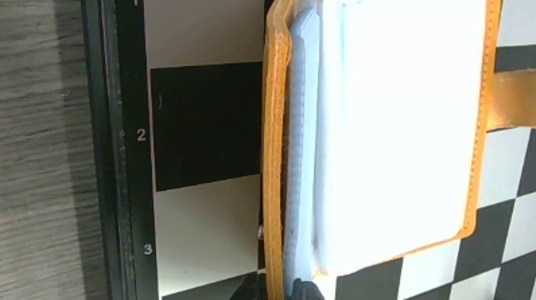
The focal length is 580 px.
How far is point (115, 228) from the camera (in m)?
0.166
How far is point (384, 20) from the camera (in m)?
0.170
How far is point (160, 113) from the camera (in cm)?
16.1
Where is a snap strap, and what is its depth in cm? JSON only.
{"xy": [529, 96], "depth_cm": 20.6}
